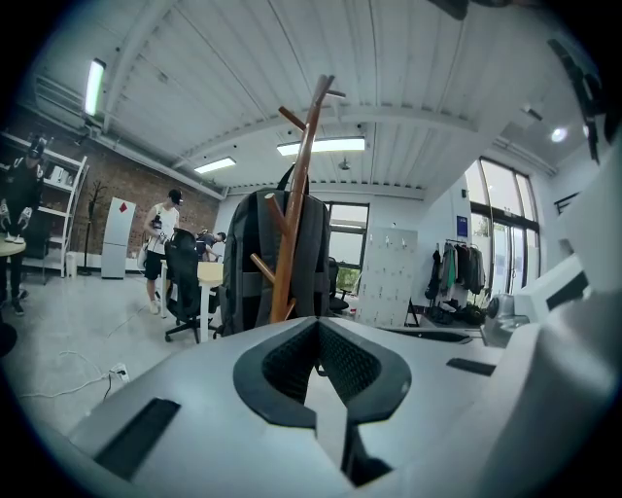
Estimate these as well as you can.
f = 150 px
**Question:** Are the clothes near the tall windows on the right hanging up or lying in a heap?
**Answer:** They are hanging up on a rail.

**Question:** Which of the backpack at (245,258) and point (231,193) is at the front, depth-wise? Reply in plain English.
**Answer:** The backpack at (245,258) is in front.

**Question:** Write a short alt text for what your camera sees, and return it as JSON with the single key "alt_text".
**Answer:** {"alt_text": "Fisheye view over a robot gripper of a dark backpack behind a wooden coat stand, in a bright workshop with people in the background."}

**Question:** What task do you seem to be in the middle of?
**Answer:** Possibly hanging a backpack on a coat stand

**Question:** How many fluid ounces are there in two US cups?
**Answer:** Two US cups hold 16 US fluid ounces.

